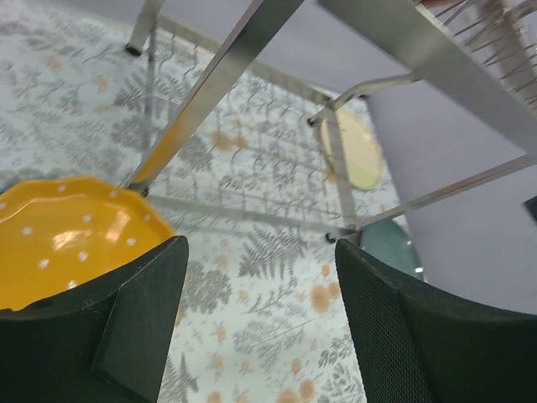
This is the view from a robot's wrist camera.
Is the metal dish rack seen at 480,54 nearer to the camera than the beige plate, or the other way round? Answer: The metal dish rack
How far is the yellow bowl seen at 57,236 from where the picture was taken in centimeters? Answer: 30cm
